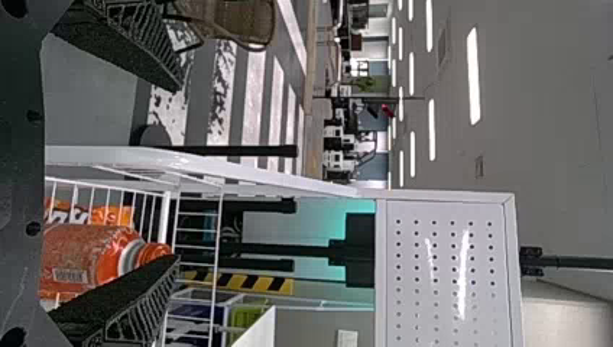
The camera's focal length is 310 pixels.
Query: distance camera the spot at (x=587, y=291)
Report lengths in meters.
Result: 1.95 m
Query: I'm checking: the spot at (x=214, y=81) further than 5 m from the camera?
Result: No
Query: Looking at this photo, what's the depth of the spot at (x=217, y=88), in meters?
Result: 2.76 m
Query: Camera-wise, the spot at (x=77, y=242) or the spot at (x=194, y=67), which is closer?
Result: The spot at (x=77, y=242)
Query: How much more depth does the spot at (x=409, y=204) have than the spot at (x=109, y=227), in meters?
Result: 0.15 m
